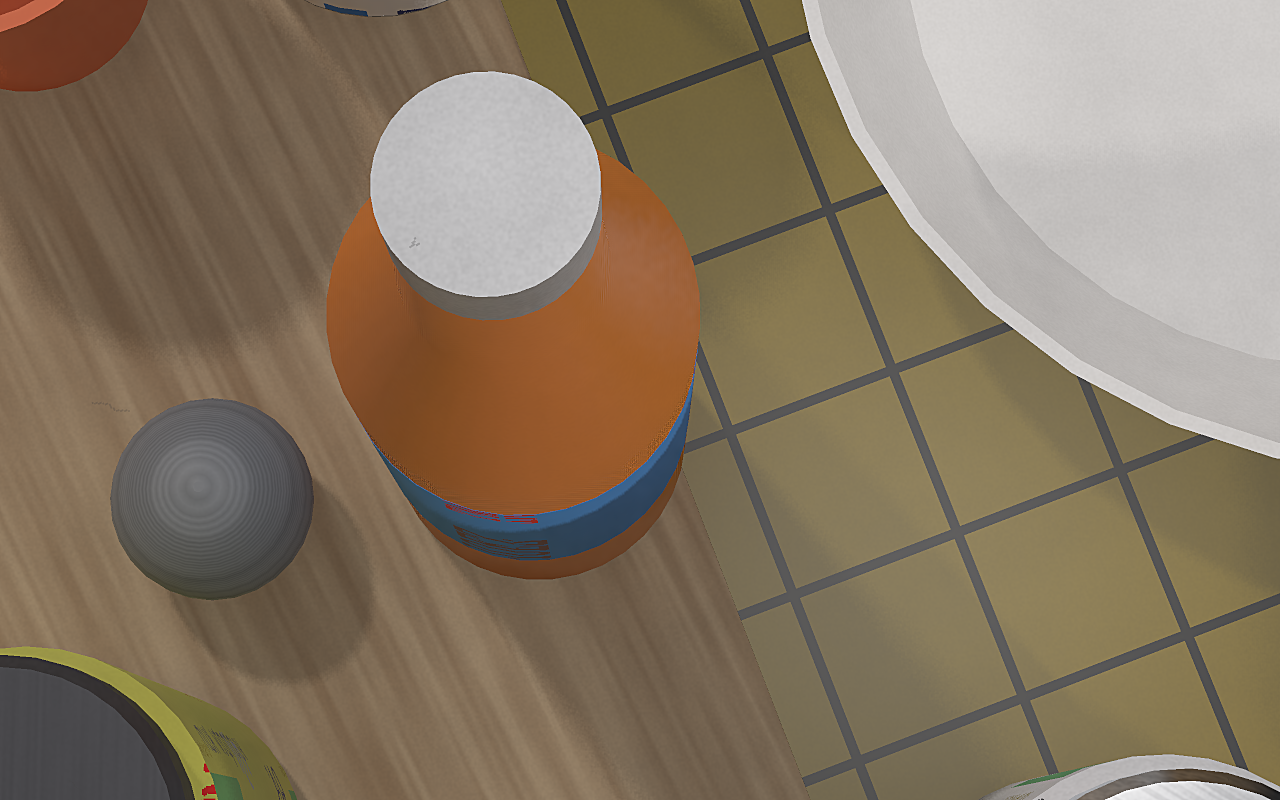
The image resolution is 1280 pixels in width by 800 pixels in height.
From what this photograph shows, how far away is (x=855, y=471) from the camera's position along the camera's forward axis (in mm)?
622

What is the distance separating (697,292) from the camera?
486 mm

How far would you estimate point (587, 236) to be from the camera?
1.293 feet

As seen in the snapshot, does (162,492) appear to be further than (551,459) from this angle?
Yes

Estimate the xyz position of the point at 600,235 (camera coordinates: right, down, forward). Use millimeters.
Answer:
(-5, -23, 421)

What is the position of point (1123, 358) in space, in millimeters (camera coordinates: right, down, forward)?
(94, -8, 592)

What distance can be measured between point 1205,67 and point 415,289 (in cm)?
27.3

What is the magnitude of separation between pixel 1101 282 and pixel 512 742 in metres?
0.15

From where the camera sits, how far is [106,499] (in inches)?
24.47

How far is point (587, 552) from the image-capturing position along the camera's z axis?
1.917 feet

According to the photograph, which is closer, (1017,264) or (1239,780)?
(1239,780)

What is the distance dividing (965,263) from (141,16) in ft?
0.60

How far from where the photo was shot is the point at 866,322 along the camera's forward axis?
0.63 metres

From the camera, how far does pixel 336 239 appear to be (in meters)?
0.63

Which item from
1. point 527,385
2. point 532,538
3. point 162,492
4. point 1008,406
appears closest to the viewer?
point 527,385

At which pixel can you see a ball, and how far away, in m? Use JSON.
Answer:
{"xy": [212, 499], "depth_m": 0.582}

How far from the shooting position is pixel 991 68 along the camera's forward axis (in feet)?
2.07

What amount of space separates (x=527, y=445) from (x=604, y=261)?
1.74 inches
